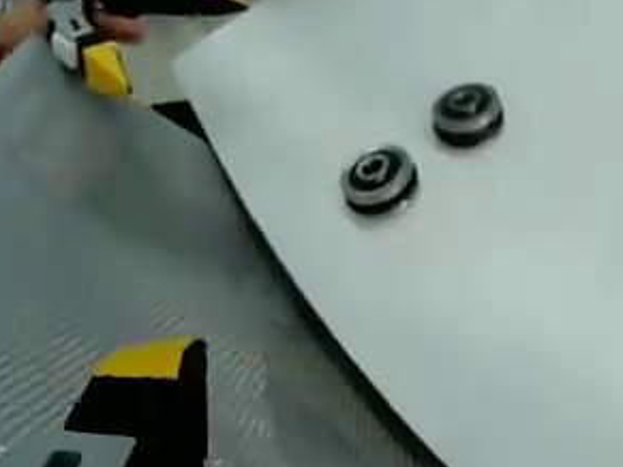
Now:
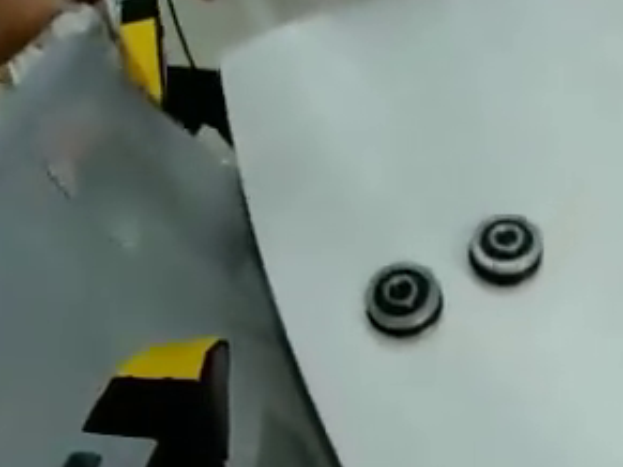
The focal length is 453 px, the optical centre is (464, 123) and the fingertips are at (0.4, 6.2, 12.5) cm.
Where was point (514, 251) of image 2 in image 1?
[474, 110]
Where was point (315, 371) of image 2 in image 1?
[300, 267]
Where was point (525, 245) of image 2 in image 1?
[483, 103]
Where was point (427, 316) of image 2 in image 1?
[402, 186]
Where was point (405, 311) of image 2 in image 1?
[379, 185]
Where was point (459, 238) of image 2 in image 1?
[421, 121]
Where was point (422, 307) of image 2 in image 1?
[396, 178]
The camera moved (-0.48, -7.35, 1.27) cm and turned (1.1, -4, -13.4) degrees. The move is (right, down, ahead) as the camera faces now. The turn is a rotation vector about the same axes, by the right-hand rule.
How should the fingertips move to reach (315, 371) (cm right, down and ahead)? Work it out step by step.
In image 1: (300, 267)
Lens distortion: too large to triangulate
Depth ≈ 21.4 cm
Right of the camera ≈ -8.2 cm
Down from the camera ≈ 13.7 cm
Offset = (right, down, depth) − fingertips = (-8.2, 13.7, 21.4) − (0.4, 6.2, 12.5) = (-8.6, 7.5, 8.9) cm
If I closed now, would that point be between the fingertips? no
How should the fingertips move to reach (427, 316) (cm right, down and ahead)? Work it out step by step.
In image 1: (402, 186)
Lens distortion: too large to triangulate
Depth ≈ 22.4 cm
Right of the camera ≈ -2.0 cm
Down from the camera ≈ 10.2 cm
Offset = (right, down, depth) − fingertips = (-2.0, 10.2, 22.4) − (0.4, 6.2, 12.5) = (-2.4, 4.0, 9.9) cm
If I closed now, would that point be between the fingertips? no
